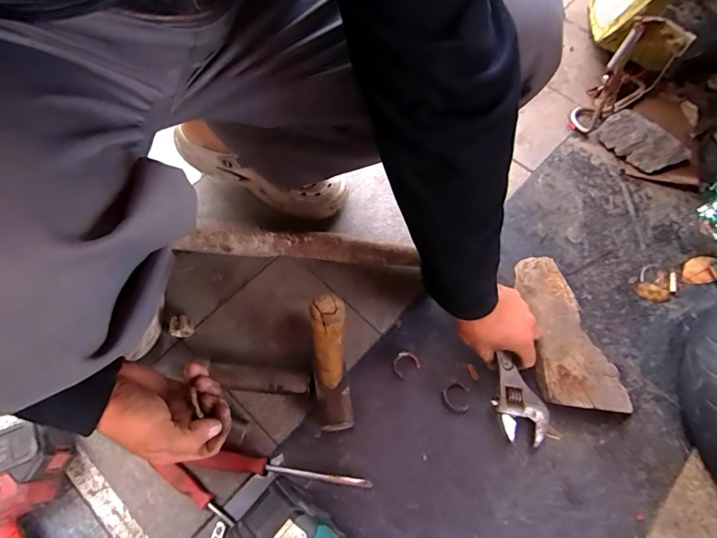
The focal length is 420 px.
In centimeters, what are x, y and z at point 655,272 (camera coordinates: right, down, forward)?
(47.0, 0.5, 66.9)

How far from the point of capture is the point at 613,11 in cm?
91.3

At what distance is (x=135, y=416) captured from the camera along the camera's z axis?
0.364m

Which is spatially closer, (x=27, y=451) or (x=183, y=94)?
(x=183, y=94)

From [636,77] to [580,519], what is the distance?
2.631ft

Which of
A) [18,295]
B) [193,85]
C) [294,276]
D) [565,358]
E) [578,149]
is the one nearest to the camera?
[18,295]

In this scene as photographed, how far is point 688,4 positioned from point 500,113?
1.576 feet

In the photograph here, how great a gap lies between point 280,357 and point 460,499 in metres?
0.291

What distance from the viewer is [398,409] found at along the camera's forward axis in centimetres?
57.1

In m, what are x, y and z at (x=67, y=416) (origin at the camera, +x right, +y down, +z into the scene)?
(-0.241, 0.123, 0.352)

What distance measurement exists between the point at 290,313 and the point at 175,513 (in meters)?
0.280

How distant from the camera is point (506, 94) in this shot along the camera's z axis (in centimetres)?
31.0

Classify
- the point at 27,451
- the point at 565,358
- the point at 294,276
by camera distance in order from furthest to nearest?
1. the point at 294,276
2. the point at 565,358
3. the point at 27,451

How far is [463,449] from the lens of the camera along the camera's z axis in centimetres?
54.6

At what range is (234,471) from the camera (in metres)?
0.532

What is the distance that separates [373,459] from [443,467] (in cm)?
8.9

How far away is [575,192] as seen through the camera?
735 millimetres

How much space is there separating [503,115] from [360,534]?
48.5 centimetres

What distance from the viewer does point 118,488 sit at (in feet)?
1.709

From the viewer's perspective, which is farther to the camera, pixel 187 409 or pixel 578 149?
pixel 578 149

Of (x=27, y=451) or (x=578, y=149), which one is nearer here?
(x=27, y=451)

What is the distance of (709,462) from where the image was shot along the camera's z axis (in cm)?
53.2

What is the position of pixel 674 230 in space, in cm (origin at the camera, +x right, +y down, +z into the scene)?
(52.9, -6.4, 71.0)
